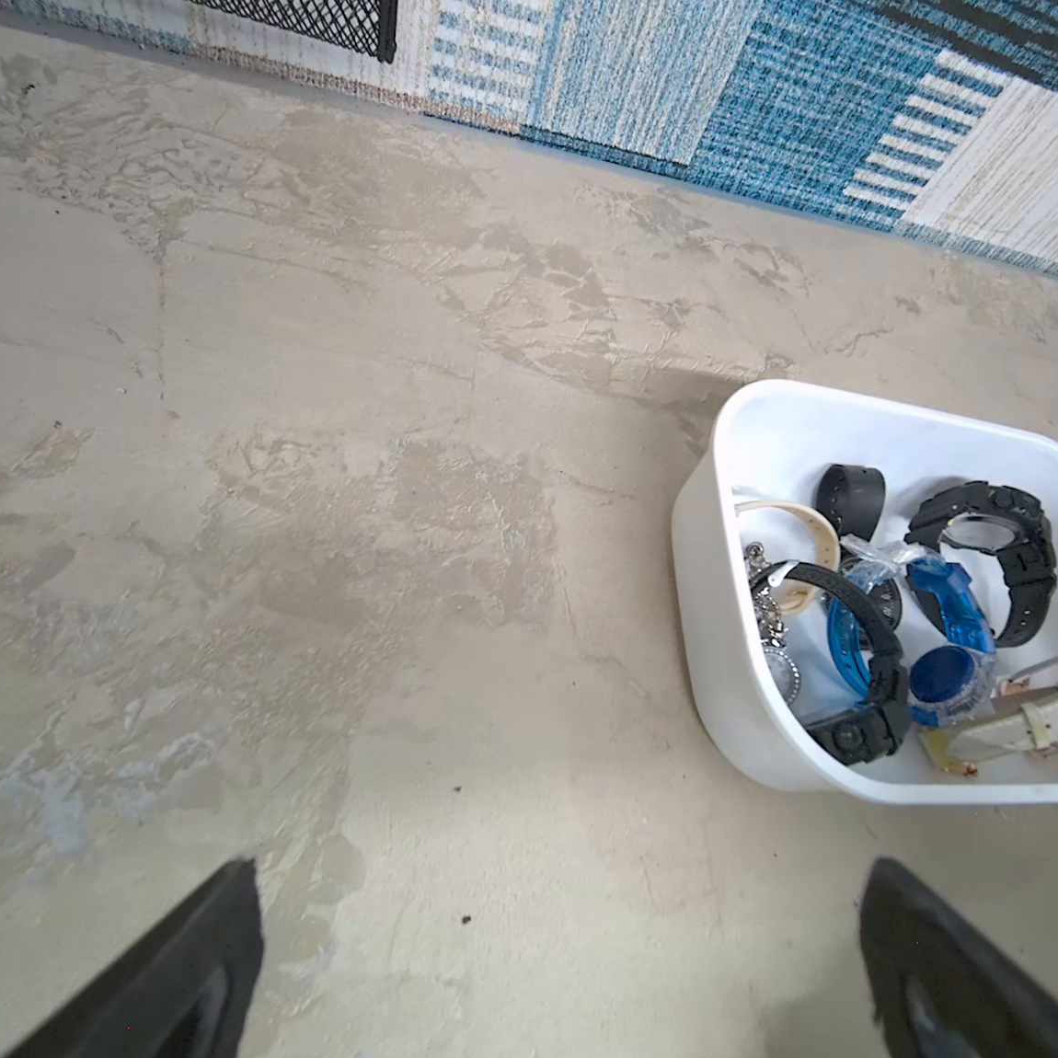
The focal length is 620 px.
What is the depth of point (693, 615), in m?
0.259
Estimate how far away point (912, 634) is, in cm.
31.8
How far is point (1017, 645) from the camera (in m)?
0.310
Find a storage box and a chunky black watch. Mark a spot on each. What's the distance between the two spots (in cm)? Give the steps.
Storage box: at (787, 427), depth ≈ 29.0 cm
Chunky black watch: at (990, 519), depth ≈ 31.8 cm
Gap in the image plane ≈ 12.2 cm
Depth gap = 31.8 - 29.0 = 2.8 cm
Total distance = sqrt(gap in the image plane^2 + depth gap^2) = sqrt(12.2^2 + 2.8^2) = 12.5 cm
